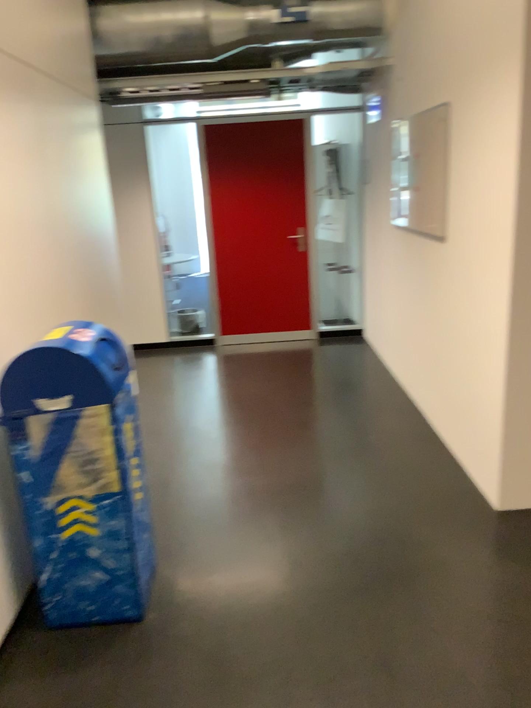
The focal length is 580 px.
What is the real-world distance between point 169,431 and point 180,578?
1551mm

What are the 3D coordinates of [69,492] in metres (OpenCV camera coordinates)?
(-0.68, 0.51, 2.04)

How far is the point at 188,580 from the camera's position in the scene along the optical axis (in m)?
2.40

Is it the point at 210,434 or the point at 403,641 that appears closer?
the point at 403,641

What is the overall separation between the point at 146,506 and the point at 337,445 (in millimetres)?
1323

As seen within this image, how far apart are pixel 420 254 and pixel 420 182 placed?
1.76ft

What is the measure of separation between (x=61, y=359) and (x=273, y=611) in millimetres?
1223

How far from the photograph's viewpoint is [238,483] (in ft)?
10.4

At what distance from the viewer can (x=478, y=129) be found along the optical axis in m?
2.78

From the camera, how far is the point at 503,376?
8.47 ft

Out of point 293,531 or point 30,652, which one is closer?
point 30,652

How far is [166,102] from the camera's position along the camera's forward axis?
447 cm

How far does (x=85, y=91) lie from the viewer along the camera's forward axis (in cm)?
365

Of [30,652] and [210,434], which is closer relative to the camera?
[30,652]

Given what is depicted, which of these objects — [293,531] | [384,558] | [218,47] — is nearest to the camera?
[384,558]

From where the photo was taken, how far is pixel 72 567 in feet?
6.93

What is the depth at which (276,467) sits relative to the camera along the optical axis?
10.9 feet

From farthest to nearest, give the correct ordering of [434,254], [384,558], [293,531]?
1. [434,254]
2. [293,531]
3. [384,558]

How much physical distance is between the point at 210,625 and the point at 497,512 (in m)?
1.45

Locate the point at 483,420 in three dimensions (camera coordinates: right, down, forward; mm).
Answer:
(1054, 356, 2805)

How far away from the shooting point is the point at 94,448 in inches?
80.0

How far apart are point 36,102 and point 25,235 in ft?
2.29

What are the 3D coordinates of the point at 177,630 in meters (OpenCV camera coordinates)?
(-0.32, 1.04, 2.14)
